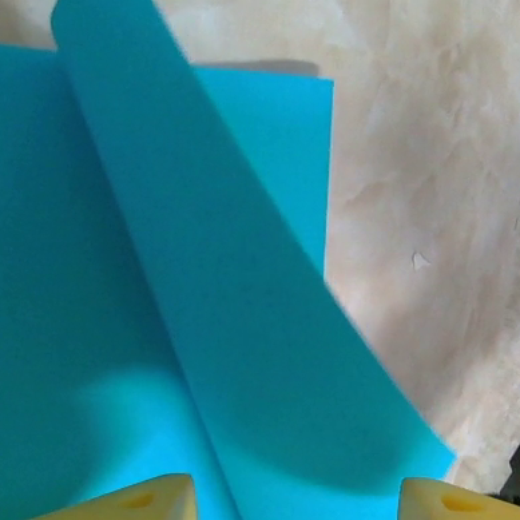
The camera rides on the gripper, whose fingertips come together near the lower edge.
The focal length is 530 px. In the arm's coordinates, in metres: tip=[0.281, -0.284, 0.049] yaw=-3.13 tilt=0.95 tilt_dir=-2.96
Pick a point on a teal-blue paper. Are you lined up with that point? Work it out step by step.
Teal-blue paper: pixel (32, 396)
Spot straight below the gripper: (183, 447)
Offset right in the image ~ -0.028 m
Offset up in the image ~ 0.022 m
Image right, in the arm's axes = (cos(yaw), sin(yaw)) = (cos(-3.13), sin(-3.13)) = (-1.000, -0.012)
Image up, in the arm's axes = (-sin(yaw), cos(yaw)) = (0.012, -1.000)
Move = offset right * image right + offset up * image up = -0.028 * (-1.000, -0.012) + 0.022 * (0.012, -1.000) = (0.028, -0.022) m
Target = tip + move = (0.281, -0.284) + (0.028, -0.022) = (0.309, -0.306) m
Length of the move = sqrt(0.028**2 + (-0.022)**2) = 0.036 m
Lined up (within 0.02 m)? 0.036 >= 0.02, so no
